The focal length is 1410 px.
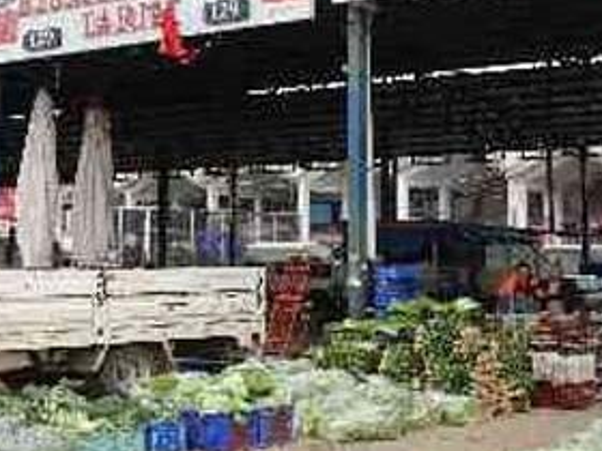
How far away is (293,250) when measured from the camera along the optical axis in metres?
33.7

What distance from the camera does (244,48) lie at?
70.4 feet

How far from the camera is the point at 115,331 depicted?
1481cm

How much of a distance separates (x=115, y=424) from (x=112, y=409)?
0.38 metres

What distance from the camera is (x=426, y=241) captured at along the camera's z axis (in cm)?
2446

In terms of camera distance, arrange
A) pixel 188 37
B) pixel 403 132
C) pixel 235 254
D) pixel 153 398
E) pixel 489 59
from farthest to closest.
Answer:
pixel 235 254
pixel 403 132
pixel 489 59
pixel 188 37
pixel 153 398

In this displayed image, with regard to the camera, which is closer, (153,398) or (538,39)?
(153,398)

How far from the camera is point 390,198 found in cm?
3609

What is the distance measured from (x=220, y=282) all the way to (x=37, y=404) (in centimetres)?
541

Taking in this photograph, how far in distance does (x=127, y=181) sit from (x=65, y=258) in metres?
30.4

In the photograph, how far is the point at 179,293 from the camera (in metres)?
15.7

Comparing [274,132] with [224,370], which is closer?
[224,370]

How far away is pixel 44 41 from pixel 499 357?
7940 mm

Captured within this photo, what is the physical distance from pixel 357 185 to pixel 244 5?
2.60 metres

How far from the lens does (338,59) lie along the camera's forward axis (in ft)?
73.7

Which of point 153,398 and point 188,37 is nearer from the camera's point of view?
point 153,398

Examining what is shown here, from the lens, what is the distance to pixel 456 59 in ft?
74.8

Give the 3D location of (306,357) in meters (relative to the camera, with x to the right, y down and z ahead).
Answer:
(0.06, 1.51, 16.22)

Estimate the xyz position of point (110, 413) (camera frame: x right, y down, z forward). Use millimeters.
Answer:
(-1554, 1534, 11537)

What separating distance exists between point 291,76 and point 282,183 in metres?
37.0

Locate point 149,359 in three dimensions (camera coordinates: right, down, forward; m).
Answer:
(-1.65, 1.46, 15.40)

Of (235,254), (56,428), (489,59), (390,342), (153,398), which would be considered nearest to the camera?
(56,428)

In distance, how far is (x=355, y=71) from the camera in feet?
55.5
